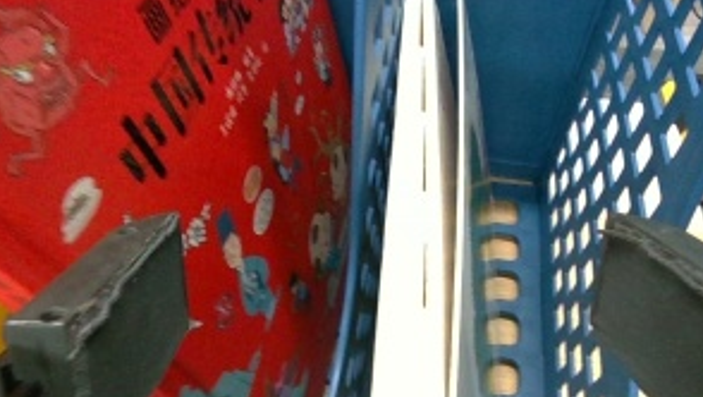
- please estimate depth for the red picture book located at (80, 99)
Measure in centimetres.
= 9.5
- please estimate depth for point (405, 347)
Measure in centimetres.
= 11.2
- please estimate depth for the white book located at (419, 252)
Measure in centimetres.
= 12.8
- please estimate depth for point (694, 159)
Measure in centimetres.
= 12.5
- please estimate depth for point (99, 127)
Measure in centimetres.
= 10.0
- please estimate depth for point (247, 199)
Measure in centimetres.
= 15.9
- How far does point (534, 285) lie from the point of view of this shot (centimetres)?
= 26.0
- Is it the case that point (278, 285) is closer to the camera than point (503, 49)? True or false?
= True
